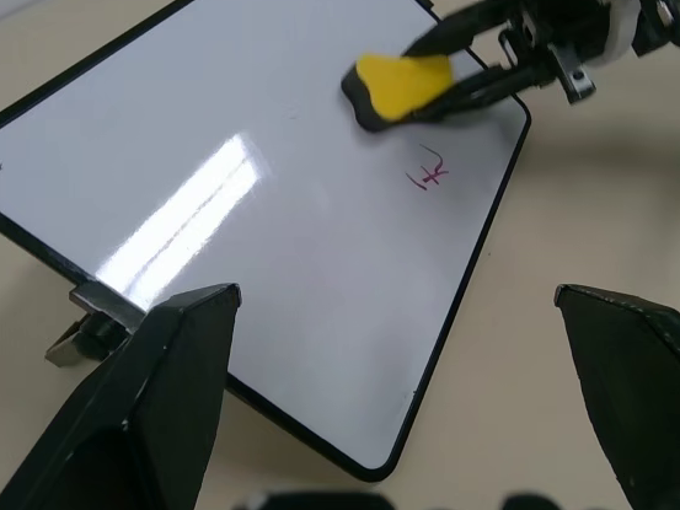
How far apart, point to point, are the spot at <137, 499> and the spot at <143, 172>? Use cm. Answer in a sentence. It's about 15.2cm.
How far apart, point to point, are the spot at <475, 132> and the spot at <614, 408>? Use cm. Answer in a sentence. It's about 25.1cm.
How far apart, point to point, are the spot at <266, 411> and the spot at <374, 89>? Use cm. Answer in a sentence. It's about 16.7cm.
